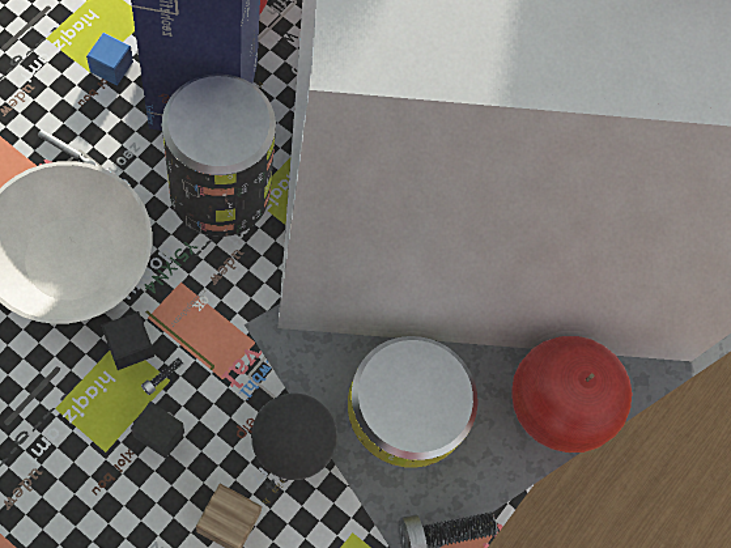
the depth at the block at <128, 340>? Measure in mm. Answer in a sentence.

Relative to the camera, the block at <128, 340> sits at a depth of 731 millimeters.

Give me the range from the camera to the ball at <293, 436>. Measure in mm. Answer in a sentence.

From where the picture was taken, the ball at <293, 436> is about 692 millimeters away.

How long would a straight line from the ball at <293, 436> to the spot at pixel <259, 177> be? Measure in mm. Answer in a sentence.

The direct distance between the ball at <293, 436> and the spot at pixel <259, 177> works out to 173 millimeters.

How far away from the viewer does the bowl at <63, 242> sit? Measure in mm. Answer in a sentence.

The camera sees the bowl at <63, 242> at a depth of 775 millimeters.

